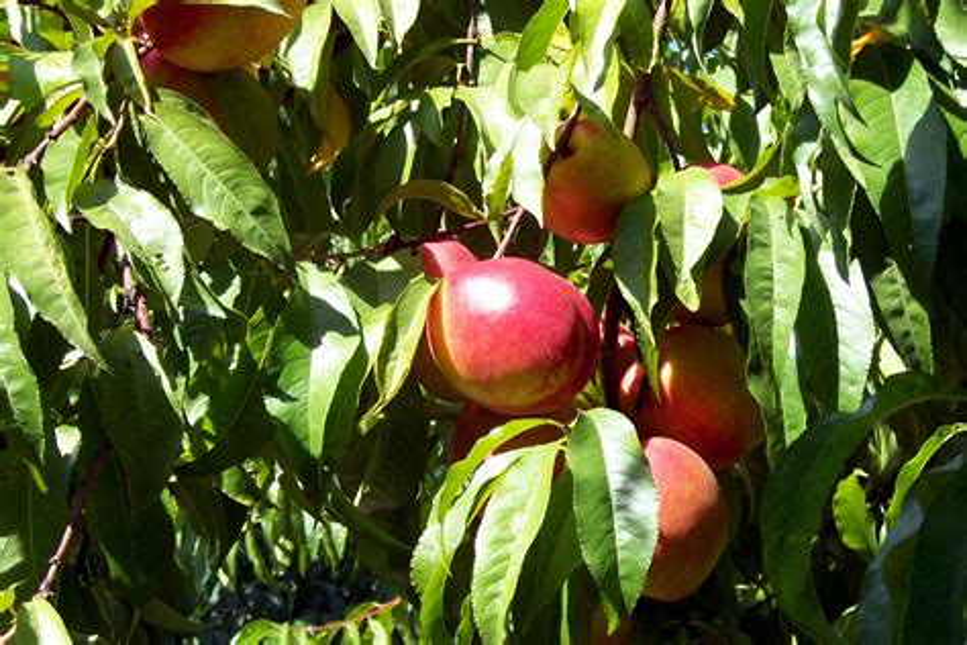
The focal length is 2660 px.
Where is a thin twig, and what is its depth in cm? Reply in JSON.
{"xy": [402, 243], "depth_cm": 124.0}
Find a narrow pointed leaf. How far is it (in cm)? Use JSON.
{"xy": [900, 156], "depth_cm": 102.5}
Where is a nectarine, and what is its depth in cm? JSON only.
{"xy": [513, 335], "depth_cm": 115.3}
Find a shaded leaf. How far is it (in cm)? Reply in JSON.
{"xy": [613, 505], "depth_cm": 104.3}
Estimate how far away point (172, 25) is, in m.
1.218
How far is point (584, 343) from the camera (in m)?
1.162
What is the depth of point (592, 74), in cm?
113.1
